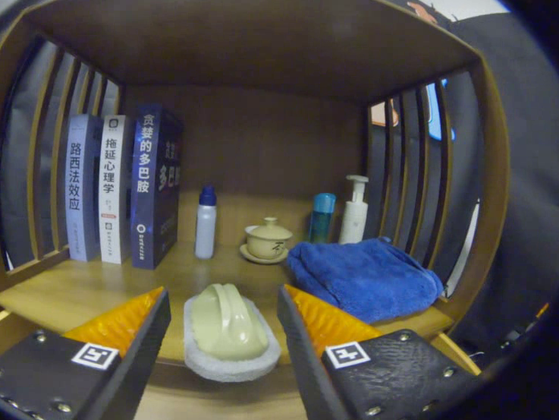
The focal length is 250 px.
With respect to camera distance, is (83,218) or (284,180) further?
(284,180)

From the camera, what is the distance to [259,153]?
47.7cm

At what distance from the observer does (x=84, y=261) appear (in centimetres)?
26.8

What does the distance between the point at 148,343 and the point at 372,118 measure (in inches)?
22.82

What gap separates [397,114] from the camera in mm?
437

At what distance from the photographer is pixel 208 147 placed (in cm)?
45.3

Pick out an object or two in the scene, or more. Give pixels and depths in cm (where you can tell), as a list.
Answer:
- teal bottle [321, 217]: 43.4 cm
- pulled-out drawer [208, 418]
- lidded tea bowl [268, 239]: 37.8 cm
- wooden countertop [94, 293]: 20.5 cm
- folded blue towel [363, 277]: 25.6 cm
- pump bottle [354, 211]: 45.0 cm

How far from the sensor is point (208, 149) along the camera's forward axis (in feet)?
1.486

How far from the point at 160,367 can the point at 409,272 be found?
0.952ft

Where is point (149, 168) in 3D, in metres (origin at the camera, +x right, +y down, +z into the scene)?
(-0.166, -0.062, 0.285)

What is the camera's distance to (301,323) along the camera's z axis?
11.2 centimetres

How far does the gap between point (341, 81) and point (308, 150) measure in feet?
0.578

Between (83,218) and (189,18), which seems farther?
(83,218)

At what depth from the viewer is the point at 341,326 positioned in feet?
0.347

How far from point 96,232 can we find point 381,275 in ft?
1.290

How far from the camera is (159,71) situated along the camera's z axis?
0.340m

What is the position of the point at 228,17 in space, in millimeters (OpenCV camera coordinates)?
(-42, -255, 199)

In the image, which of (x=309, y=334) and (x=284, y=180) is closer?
(x=309, y=334)
